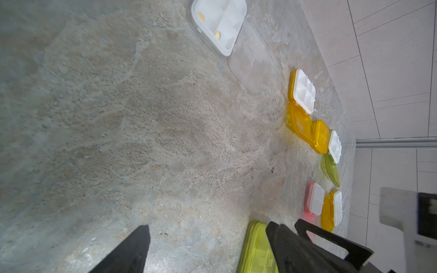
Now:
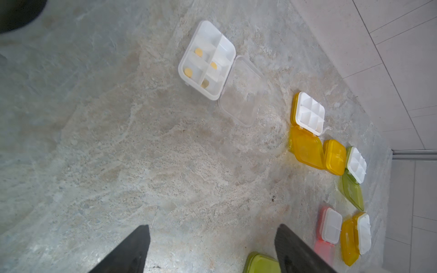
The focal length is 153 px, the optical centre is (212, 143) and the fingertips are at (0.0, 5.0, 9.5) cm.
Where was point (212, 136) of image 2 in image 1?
[221, 97]
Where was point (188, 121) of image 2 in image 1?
[198, 75]
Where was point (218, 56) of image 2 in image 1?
[231, 8]
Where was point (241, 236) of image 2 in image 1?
[245, 204]
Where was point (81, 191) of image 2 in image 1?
[73, 135]
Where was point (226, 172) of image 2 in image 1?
[233, 137]
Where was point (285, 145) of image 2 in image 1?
[283, 119]
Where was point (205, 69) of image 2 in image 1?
[219, 18]
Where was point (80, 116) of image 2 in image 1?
[72, 36]
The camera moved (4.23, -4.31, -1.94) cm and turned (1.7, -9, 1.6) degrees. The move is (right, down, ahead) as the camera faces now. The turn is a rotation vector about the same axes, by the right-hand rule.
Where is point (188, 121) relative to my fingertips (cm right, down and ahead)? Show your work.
In image 1: (198, 75)
Lens distortion: small
Without the rotation = (198, 75) rotated by (-1.7, 9, -1.6) degrees = (220, 81)
Disparity in y = 81 - 121 = -40 px
Pixels from centre = 81 - 143 = -62 px
Depth = (focal length * move down - pixels from centre * move ahead) / disparity = (153 * (-4.31) - (-62) * (-1.94)) / (-40) = (-659.43 - 120.28) / (-40) = -779.71 / (-40) = 19.5 cm
Right of the camera ≈ -3.0 cm
Down from the camera ≈ -2.6 cm
From the fingertips = (right, down, depth) - fingertips = (-3.0, -2.6, 19.5) - (0.0, 5.0, 9.5) = (-3.0, -7.6, 10.0) cm
Is that point where the fingertips would close? no
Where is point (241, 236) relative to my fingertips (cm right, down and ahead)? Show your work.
In image 1: (245, 204)
Lens distortion: small
Without the rotation = (245, 204) rotated by (-1.7, 9, -1.6) degrees = (274, 211)
Disparity in x = 274 - 241 = 33 px
Pixels from centre = 274 - 212 = 62 px
Depth = (focal length * move right - pixels from centre * move ahead) / disparity = (153 * 4.23 - 62 * (-1.94)) / 33 = (647.19 - (-120.28)) / 33 = 767.47 / 33 = 23.3 cm
Right of the camera ≈ 4.4 cm
Down from the camera ≈ 13.3 cm
From the fingertips = (right, down, depth) - fingertips = (4.4, 13.3, 23.3) - (0.0, 5.0, 9.5) = (4.4, 8.3, 13.8) cm
Is that point where the fingertips would close? no
